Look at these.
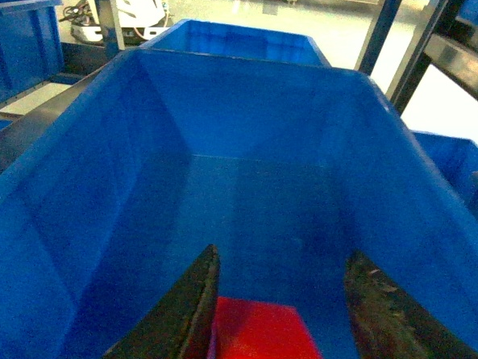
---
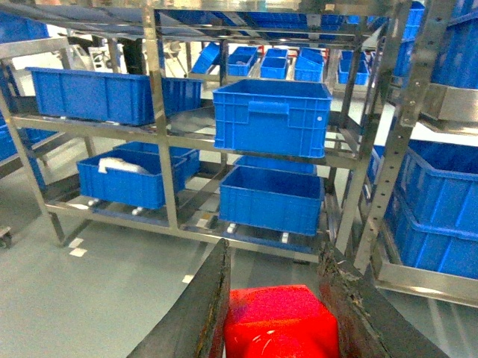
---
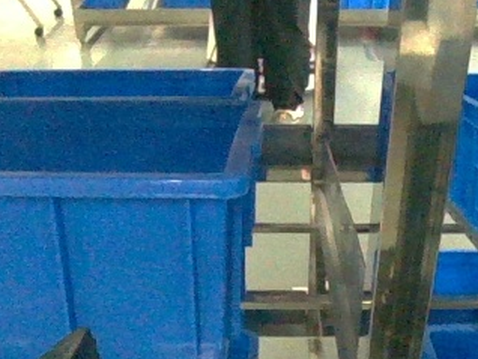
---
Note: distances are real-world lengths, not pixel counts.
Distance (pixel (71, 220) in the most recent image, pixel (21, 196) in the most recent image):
3.8 cm
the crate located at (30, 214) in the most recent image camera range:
46.4 cm
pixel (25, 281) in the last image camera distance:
48.6 cm
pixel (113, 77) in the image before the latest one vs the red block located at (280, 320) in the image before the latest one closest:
the red block located at (280, 320) in the image before the latest one
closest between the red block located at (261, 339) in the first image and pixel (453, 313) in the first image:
the red block located at (261, 339) in the first image
